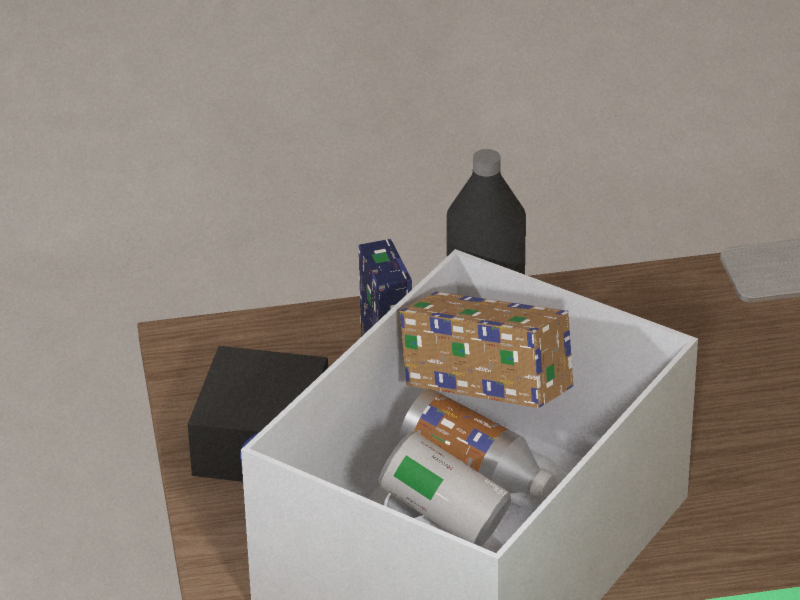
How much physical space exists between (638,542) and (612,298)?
0.46 m

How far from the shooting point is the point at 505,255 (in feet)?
9.58

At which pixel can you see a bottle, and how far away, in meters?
(478,443), 2.748 meters

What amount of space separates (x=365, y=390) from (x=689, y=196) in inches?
67.97

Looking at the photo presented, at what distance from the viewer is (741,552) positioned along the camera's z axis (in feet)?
9.30

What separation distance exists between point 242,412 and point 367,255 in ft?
0.74

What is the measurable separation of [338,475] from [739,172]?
1831 mm

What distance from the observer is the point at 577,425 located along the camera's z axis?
293.7cm

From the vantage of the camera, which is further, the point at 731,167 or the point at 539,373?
the point at 731,167

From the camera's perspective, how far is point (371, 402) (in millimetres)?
2842

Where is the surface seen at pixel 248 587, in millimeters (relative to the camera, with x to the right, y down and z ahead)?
(-160, 304, 2803)

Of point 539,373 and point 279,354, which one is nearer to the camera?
point 539,373

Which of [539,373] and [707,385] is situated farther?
[707,385]

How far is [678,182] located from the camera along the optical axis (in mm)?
4478

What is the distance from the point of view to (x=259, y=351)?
3001 mm

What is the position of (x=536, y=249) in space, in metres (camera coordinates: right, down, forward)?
(0.223, -0.082, 4.331)

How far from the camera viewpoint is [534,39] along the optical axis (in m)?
4.85

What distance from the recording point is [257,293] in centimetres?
424.7
